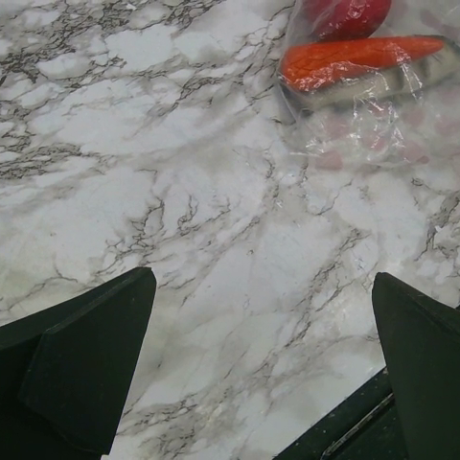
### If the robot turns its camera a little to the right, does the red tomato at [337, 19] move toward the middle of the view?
yes

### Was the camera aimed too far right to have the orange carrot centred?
no

